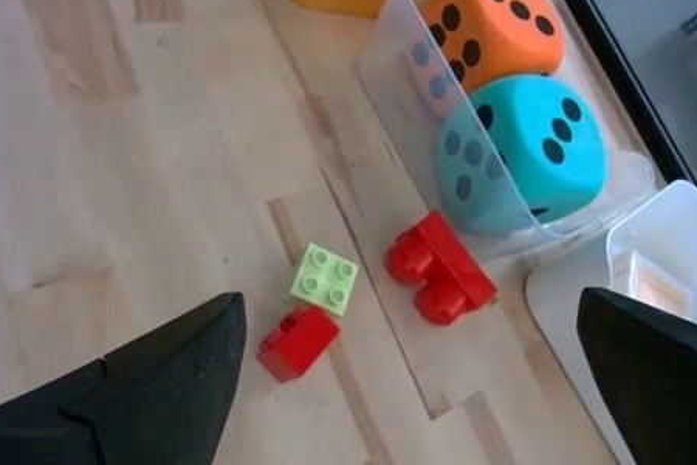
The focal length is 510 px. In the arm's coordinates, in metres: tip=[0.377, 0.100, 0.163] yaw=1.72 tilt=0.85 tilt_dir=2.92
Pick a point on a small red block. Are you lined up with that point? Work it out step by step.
Small red block: at (295, 344)
Where the gripper would land if lowered vertically: (266, 398)
Gap right in the image ≈ 0.005 m
Gap up in the image ≈ 0.021 m
Image right, in the arm's axes = (cos(yaw), sin(yaw)) = (cos(1.72), sin(1.72)) = (-0.149, 0.989)
Image up, in the arm's axes = (-sin(yaw), cos(yaw)) = (-0.989, -0.149)
Move = gap right * image right + gap up * image up = 0.005 * (-0.149, 0.989) + 0.021 * (-0.989, -0.149) = (-0.022, 0.002) m
Goal = tip + move = (0.377, 0.100) + (-0.022, 0.002) = (0.355, 0.102) m
Distance to move = sqrt((-0.022)^2 + 0.002^2) = 0.022 m
Lined up (within 0.02 m)? 0.022 >= 0.02, so no
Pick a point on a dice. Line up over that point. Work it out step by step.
Dice: at (542, 144)
Where the gripper would land if lowered vertically: (266, 398)
Gap right in the image ≈ 0.132 m
Gap up in the image ≈ 0.141 m
Image right, in the arm's axes = (cos(yaw), sin(yaw)) = (cos(1.72), sin(1.72)) = (-0.149, 0.989)
Image up, in the arm's axes = (-sin(yaw), cos(yaw)) = (-0.989, -0.149)
Move = gap right * image right + gap up * image up = 0.132 * (-0.149, 0.989) + 0.141 * (-0.989, -0.149) = (-0.159, 0.110) m
Goal = tip + move = (0.377, 0.100) + (-0.159, 0.110) = (0.218, 0.210) m
Distance to move = sqrt((-0.159)^2 + 0.110^2) = 0.193 m
Lined up to begin with (within 0.02 m)? 0.193 >= 0.02, so no
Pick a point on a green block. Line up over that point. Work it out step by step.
Green block: at (326, 273)
Where the gripper would land if lowered vertically: (266, 398)
Gap right in the image ≈ 0.023 m
Gap up in the image ≈ 0.064 m
Image right, in the arm's axes = (cos(yaw), sin(yaw)) = (cos(1.72), sin(1.72)) = (-0.149, 0.989)
Image up, in the arm's axes = (-sin(yaw), cos(yaw)) = (-0.989, -0.149)
Move = gap right * image right + gap up * image up = 0.023 * (-0.149, 0.989) + 0.064 * (-0.989, -0.149) = (-0.067, 0.013) m
Goal = tip + move = (0.377, 0.100) + (-0.067, 0.013) = (0.310, 0.113) m
Distance to move = sqrt((-0.067)^2 + 0.013^2) = 0.068 m
Lined up to begin with (within 0.02 m)? 0.068 >= 0.02, so no
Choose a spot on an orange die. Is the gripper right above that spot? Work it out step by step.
Orange die: at (491, 17)
Where the gripper would land if lowered vertically: (266, 398)
Gap right in the image ≈ 0.105 m
Gap up in the image ≈ 0.228 m
Image right, in the arm's axes = (cos(yaw), sin(yaw)) = (cos(1.72), sin(1.72)) = (-0.149, 0.989)
Image up, in the arm's axes = (-sin(yaw), cos(yaw)) = (-0.989, -0.149)
Move = gap right * image right + gap up * image up = 0.105 * (-0.149, 0.989) + 0.228 * (-0.989, -0.149) = (-0.241, 0.070) m
Goal = tip + move = (0.377, 0.100) + (-0.241, 0.070) = (0.136, 0.170) m
Distance to move = sqrt((-0.241)^2 + 0.070^2) = 0.251 m
Lined up (within 0.02 m)? 0.251 >= 0.02, so no
